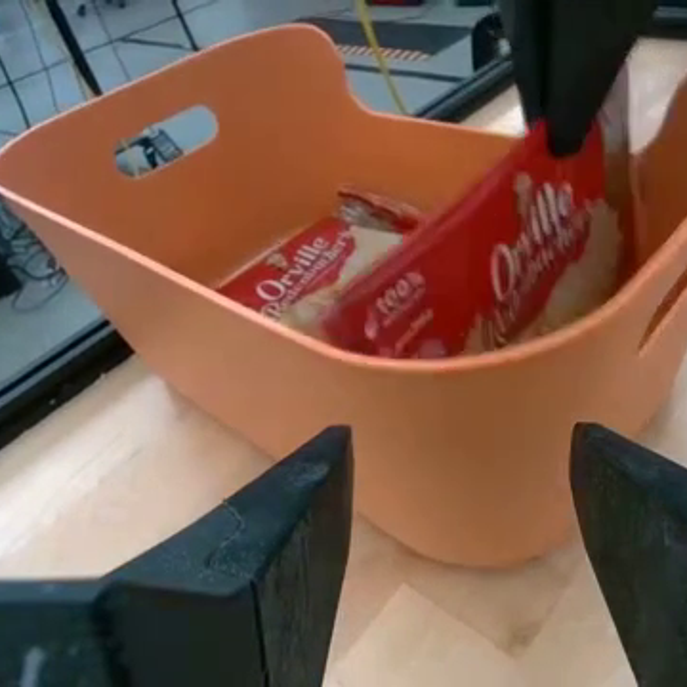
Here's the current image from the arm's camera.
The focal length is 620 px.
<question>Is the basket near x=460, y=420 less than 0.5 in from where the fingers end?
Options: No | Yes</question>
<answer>No</answer>
